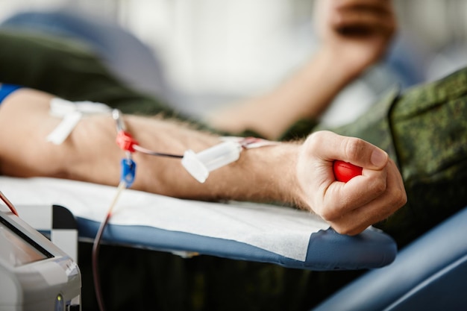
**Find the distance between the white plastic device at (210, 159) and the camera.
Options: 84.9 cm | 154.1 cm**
84.9 cm

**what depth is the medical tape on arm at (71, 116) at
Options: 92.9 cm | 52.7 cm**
92.9 cm

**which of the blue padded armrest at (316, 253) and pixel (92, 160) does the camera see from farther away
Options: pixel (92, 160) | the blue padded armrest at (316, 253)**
pixel (92, 160)

